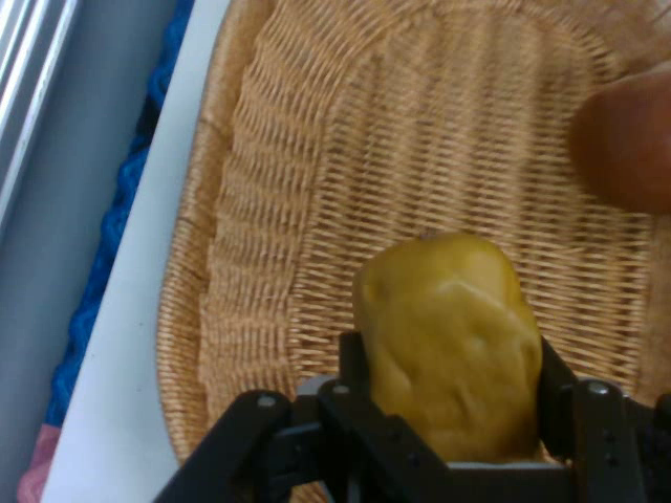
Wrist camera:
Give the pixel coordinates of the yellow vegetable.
(451, 347)
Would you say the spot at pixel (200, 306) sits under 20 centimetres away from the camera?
no
